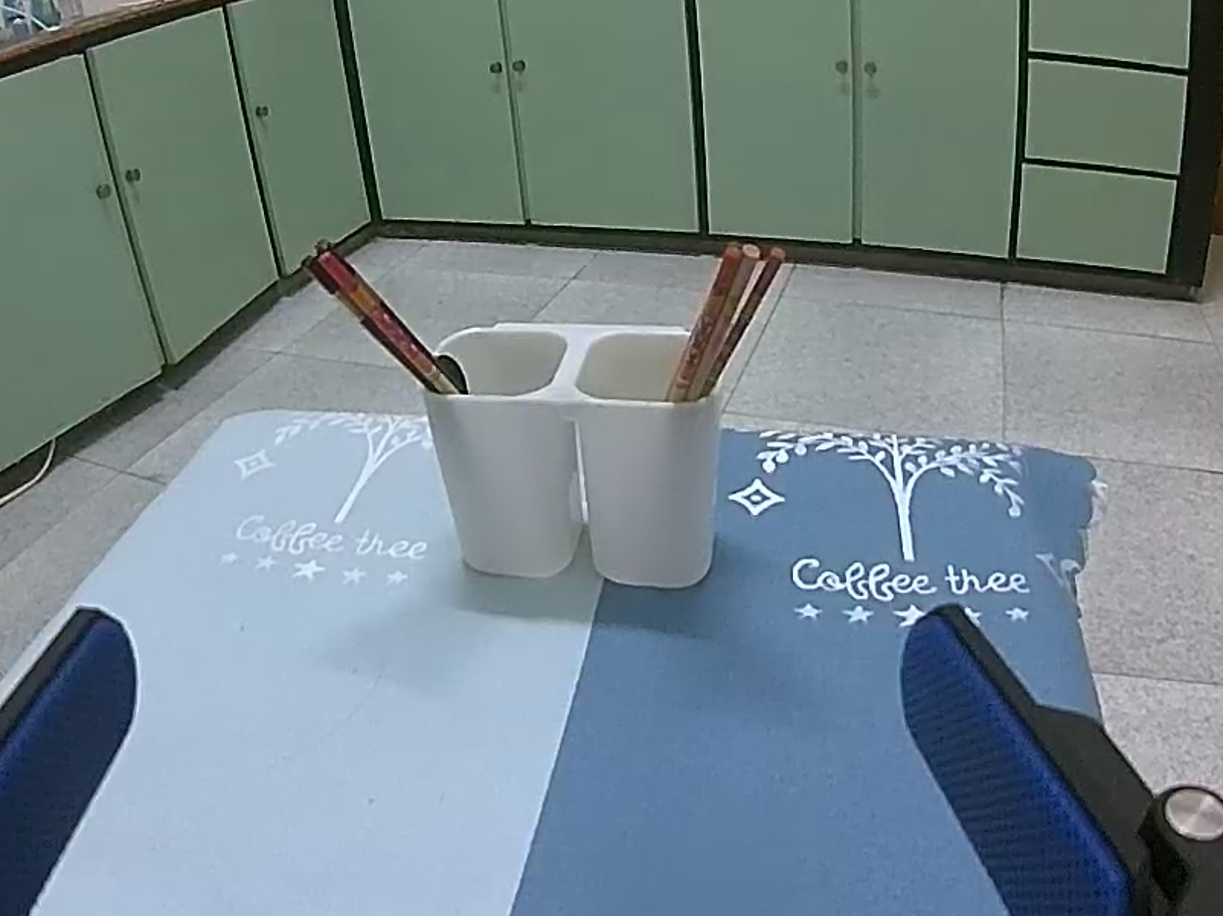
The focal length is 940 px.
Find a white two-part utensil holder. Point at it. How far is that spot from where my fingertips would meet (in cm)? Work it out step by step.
Where the fingertips would meet: pixel (528, 617), depth ≈ 12.9 cm
White two-part utensil holder: pixel (563, 432), depth ≈ 46.0 cm
Ahead = object depth - fingertip depth = 46.0 - 12.9 = 33.1 cm
Right of the fingertips ≈ 2.0 cm
Down from the fingertips ≈ -0.1 cm
Straight-line distance = √(ahead² + right² + down²) = √(33.1² + 2.0² + (-0.1)²) = 33.2 cm
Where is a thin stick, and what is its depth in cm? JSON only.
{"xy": [725, 275], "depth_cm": 36.6}
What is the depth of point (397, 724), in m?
0.426
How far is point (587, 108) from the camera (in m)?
2.175
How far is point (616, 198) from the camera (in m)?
2.261
